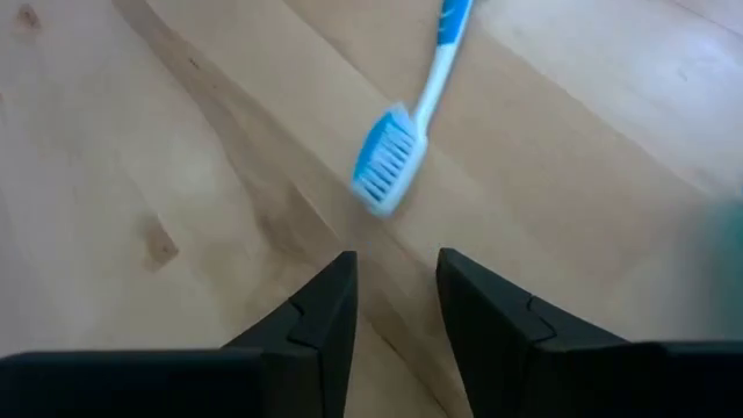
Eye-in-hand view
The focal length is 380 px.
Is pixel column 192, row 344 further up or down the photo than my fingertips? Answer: Down
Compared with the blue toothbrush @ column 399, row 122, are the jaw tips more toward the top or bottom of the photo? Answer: Bottom
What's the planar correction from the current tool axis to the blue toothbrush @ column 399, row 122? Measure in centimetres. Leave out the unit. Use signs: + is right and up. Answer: -0.1, +3.9
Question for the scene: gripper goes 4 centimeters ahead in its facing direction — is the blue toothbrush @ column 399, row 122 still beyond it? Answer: Nope
